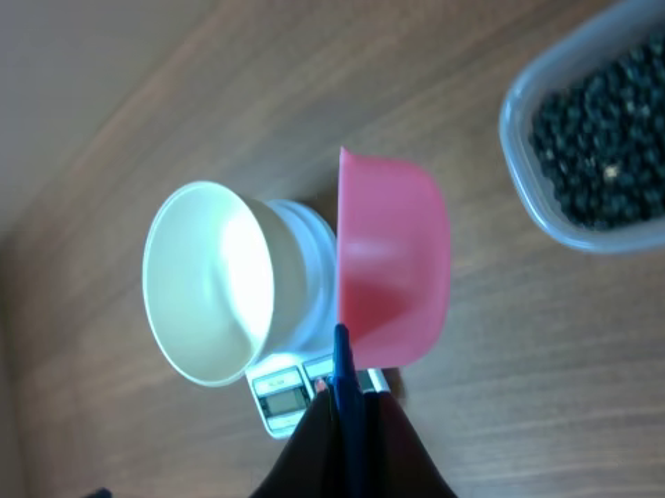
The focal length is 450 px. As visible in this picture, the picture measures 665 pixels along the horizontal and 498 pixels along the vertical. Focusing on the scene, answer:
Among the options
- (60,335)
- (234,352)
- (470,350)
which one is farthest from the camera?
(60,335)

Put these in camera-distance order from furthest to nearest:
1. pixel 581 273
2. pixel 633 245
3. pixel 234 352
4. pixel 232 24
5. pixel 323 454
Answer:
pixel 232 24 → pixel 234 352 → pixel 581 273 → pixel 633 245 → pixel 323 454

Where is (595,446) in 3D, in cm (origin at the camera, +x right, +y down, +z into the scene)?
(17.9, 13.4, 29.4)

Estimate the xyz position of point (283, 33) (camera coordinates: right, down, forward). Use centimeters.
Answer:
(-4.9, -21.8, 45.7)

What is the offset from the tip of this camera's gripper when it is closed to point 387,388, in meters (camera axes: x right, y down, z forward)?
(0.042, 0.083, 0.282)

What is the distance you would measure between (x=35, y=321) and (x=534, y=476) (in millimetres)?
850

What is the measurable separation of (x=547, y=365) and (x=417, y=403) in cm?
11.3

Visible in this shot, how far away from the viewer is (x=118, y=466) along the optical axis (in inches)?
26.25

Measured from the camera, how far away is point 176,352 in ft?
1.348

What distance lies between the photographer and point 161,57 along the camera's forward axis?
57.7 centimetres

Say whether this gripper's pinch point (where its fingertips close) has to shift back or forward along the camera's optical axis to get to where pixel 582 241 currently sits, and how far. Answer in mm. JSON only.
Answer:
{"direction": "forward", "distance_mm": 137}

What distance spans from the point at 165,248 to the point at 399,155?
233 mm

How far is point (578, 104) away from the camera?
253 millimetres

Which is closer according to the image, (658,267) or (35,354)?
(658,267)

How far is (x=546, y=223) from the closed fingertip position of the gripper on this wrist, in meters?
0.191

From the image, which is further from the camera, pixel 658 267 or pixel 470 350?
pixel 470 350

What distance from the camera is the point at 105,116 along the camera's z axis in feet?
2.149

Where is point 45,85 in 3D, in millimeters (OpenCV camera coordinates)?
(-353, -202, 568)

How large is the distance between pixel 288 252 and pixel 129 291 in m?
0.381

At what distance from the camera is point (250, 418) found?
497 millimetres

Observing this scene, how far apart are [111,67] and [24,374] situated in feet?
2.055

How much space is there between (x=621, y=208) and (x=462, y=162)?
134mm

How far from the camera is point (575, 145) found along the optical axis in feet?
0.831

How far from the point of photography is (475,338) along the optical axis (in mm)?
342

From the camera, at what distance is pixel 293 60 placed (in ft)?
1.475

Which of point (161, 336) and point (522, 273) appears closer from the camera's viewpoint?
point (522, 273)

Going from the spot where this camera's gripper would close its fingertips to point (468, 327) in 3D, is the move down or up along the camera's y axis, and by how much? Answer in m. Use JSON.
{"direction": "down", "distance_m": 0.027}
